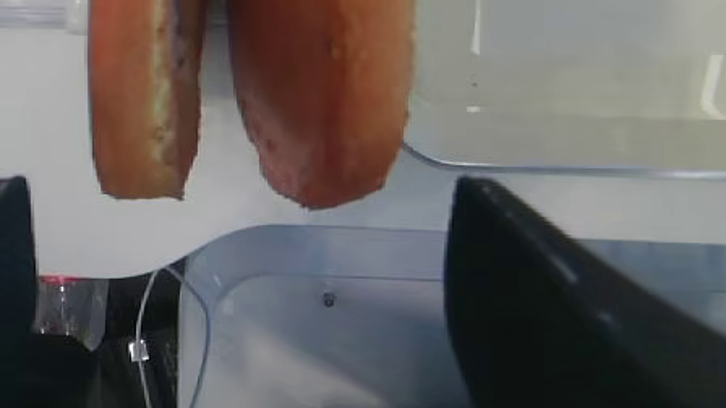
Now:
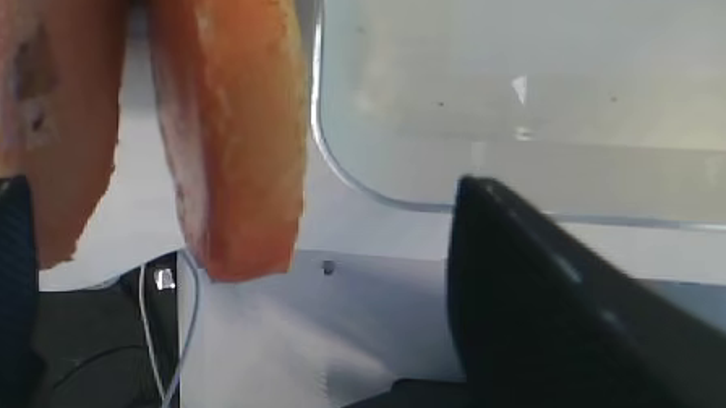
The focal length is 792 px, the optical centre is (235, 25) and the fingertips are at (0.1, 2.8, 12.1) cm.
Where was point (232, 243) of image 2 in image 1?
[350, 149]
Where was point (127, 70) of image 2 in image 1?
[204, 58]
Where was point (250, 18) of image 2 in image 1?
out of view
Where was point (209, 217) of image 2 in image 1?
[326, 134]
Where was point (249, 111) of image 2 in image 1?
[374, 31]
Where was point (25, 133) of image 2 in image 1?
[178, 64]
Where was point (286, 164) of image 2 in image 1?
[399, 78]
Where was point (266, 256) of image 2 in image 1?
[374, 165]
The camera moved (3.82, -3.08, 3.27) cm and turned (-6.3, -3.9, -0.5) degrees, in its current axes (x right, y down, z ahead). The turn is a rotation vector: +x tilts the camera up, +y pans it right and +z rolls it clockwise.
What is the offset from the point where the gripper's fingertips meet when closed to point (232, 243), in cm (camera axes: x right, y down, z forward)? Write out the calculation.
In image 1: (350, 149)
Lens distortion: small
With the camera's turn undone = (350, 149) rotated by (6.3, 3.9, 0.5) degrees = (403, 63)
Disparity in y = 63 − 243 = -180 px
Pixels from centre = 63 − 25 = 38 px
Depth = (focal length × move down − pixels from centre × move ahead) ÷ disparity = (792 × (-3.08) − 38 × 3.27) ÷ (-180) = (-2439.36 − 124.26) ÷ (-180) = -2563.62 ÷ (-180) = 14.2 cm
Right of the camera = (x − centre x) × depth ÷ focal length = (232 − 235) × 14.2 ÷ 792 = -0.1 cm
Down from the camera = (y − centre y) × depth ÷ focal length = (243 − 25) × 14.2 ÷ 792 = 3.9 cm
Offset = (right, down, depth) − fingertips = (-0.1, 3.9, 14.2) − (0.1, 2.8, 12.1) = (-0.2, 1.1, 2.1) cm
Between the fingers? no
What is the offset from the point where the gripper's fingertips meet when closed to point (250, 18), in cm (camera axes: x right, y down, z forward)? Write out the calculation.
In image 1: out of view, so can't triangulate
Depth by eye ≈ 12.9 cm
Right of the camera = (x − centre x) × depth ÷ focal length = (250 − 235) × 12.9 ÷ 792 = 0.2 cm
Down from the camera = (y − centre y) × depth ÷ focal length = (18 − 25) × 12.9 ÷ 792 = -0.1 cm
Offset = (right, down, depth) − fingertips = (0.2, -0.1, 12.9) − (0.1, 2.8, 12.1) = (0.1, -2.9, 0.8) cm
Between the fingers? no
